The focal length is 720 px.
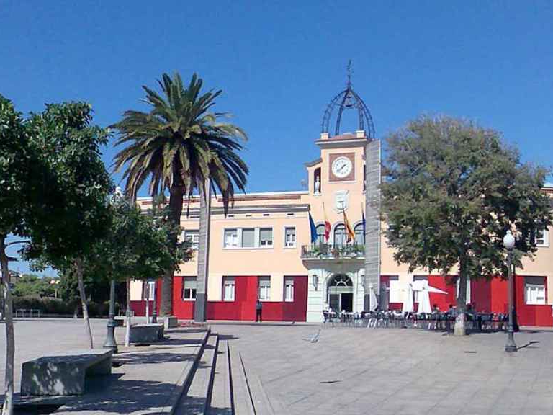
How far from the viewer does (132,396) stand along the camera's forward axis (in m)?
11.3

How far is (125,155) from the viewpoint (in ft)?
109

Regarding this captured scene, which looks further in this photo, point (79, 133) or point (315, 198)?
point (315, 198)

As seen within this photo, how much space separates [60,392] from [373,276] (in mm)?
30966

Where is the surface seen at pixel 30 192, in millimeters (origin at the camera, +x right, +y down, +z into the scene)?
(-2794, -176, 8349)

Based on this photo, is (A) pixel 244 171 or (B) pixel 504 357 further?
(A) pixel 244 171

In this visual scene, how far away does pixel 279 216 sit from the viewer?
53762mm

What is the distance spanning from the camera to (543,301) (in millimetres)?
47391

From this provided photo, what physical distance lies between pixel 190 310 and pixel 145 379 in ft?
138

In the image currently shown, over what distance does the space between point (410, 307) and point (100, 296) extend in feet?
87.6

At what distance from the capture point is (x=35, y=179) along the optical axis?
8387 millimetres

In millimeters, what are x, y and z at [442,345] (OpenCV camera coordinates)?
(6107, 5076, 26351)

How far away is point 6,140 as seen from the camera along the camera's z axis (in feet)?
26.6

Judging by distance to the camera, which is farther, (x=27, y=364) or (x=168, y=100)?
(x=168, y=100)

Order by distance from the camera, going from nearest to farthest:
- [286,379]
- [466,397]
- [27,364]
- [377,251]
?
1. [27,364]
2. [466,397]
3. [286,379]
4. [377,251]

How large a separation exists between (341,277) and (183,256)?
24.4 meters

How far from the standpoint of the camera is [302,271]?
52.6 metres

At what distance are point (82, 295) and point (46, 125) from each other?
10.7 metres

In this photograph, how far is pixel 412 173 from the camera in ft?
109

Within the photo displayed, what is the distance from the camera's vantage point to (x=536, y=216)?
3273 centimetres

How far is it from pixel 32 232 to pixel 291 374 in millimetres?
10195

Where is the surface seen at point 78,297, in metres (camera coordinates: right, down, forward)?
(-15.54, 7.12, 57.61)

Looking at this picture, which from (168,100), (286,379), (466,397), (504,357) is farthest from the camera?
(168,100)
